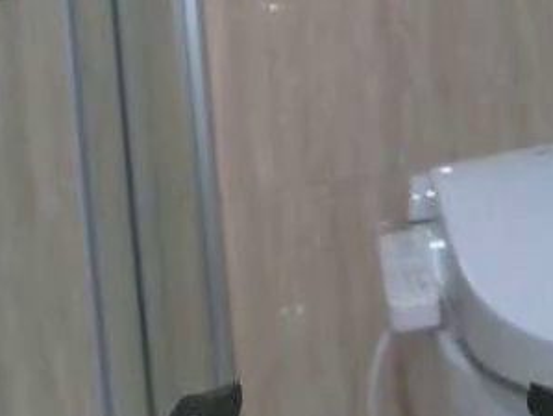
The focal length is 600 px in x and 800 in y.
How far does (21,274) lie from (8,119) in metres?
0.230

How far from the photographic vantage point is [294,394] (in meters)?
1.200

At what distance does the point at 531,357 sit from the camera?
1.920ft

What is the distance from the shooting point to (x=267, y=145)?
1.205 meters

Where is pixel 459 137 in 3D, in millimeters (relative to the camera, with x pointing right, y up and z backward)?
(366, 106, -1163)

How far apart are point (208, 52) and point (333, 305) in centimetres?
45.3

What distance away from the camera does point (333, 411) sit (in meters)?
1.190

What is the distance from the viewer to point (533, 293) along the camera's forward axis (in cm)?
62.3

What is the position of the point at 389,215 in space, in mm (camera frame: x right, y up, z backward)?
(225, -10, -1175)

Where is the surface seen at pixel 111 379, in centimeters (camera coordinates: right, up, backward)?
(-21.2, -16.8, -81.9)

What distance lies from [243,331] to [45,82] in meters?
0.534

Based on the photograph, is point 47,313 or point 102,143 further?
point 47,313

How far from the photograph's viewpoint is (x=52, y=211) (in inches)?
48.74

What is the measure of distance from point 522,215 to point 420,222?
0.235 meters

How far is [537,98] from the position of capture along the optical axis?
1.147 metres

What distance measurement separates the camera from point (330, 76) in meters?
1.188

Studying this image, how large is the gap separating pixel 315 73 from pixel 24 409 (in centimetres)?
75.6

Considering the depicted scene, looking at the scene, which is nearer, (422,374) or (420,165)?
(422,374)

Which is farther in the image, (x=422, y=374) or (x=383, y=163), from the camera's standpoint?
(x=383, y=163)

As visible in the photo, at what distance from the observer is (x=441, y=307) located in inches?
27.91

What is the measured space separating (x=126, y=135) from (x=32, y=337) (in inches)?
22.16
